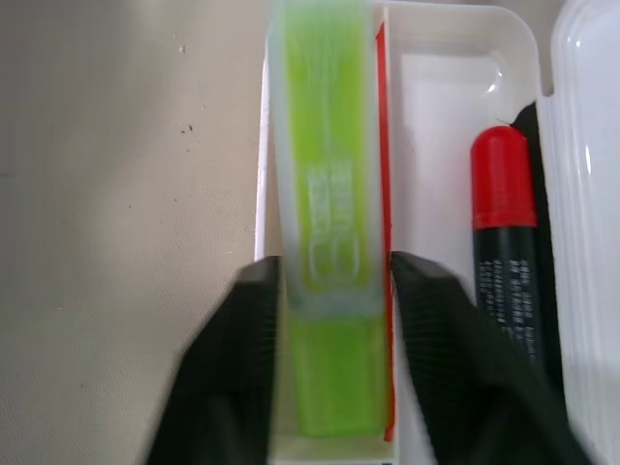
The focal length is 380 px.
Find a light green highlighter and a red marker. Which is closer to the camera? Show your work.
Light green highlighter: pixel (322, 52), depth ~ 8.7 cm
Red marker: pixel (505, 215), depth ~ 11.7 cm
Comparison: 8.7 < 11.7
Closer: light green highlighter
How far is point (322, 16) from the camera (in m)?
0.088
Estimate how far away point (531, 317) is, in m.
0.112
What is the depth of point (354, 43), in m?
0.088
